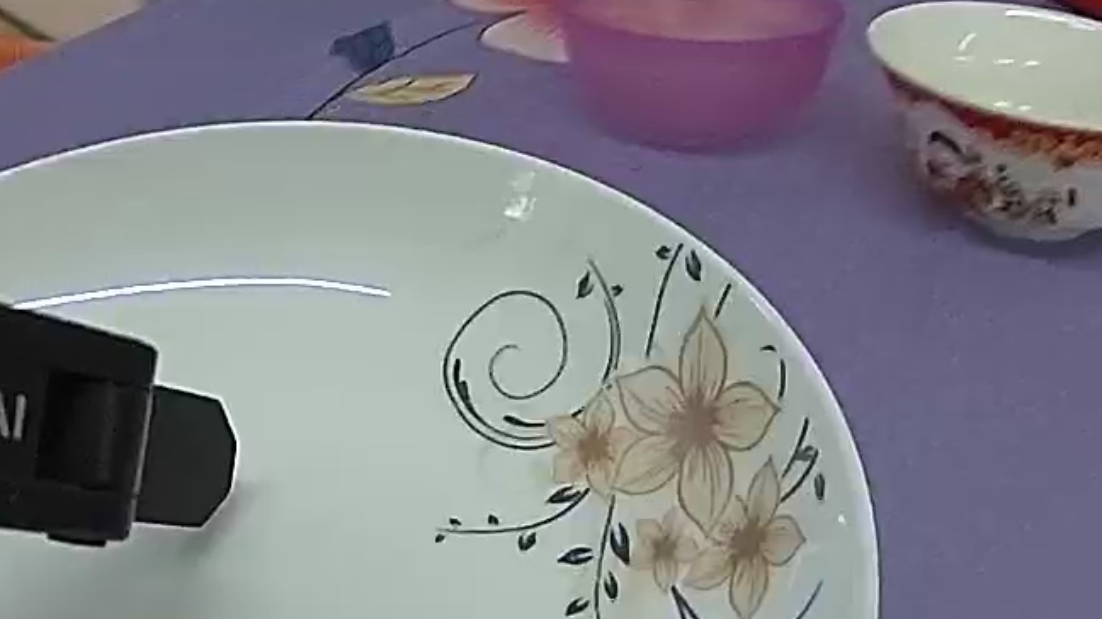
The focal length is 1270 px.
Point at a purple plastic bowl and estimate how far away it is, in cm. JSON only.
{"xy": [696, 45], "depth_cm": 39.1}
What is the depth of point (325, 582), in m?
0.17
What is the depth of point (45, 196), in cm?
19.0
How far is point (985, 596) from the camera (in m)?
0.24
